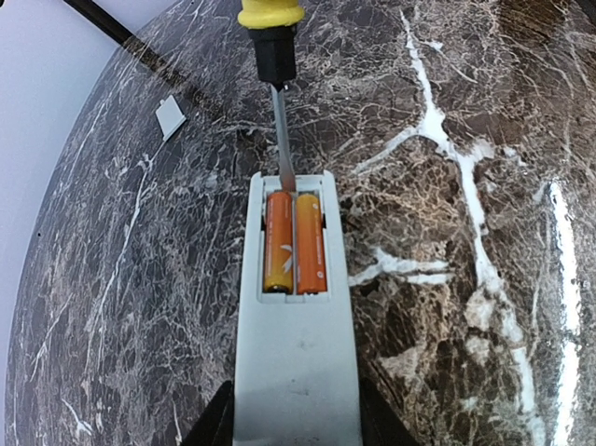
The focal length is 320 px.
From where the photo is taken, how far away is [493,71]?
0.414 feet

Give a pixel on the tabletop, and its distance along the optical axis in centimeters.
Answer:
[466, 325], 10.0 centimeters

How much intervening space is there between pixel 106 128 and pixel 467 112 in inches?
15.95

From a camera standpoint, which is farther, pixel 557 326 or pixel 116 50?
pixel 116 50

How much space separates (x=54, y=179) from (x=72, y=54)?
0.301 m

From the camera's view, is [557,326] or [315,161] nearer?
[557,326]

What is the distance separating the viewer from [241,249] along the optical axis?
0.537 feet

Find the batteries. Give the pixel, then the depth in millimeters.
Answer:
(295, 244), 114 millimeters

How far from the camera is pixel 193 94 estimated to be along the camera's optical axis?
256 mm

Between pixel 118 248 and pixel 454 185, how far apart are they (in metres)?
0.237

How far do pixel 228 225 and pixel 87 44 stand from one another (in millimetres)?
683

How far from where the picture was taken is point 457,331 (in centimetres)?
10.1

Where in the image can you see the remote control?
(297, 372)

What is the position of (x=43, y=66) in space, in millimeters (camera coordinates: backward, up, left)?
(-443, 315, 506)

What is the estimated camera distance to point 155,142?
0.259m

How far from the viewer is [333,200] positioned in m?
0.125

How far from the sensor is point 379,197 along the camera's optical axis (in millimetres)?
136

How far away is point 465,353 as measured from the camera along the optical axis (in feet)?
0.317

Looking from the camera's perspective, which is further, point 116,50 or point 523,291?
point 116,50

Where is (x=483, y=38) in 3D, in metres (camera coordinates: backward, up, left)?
(-0.134, 0.100, -0.102)
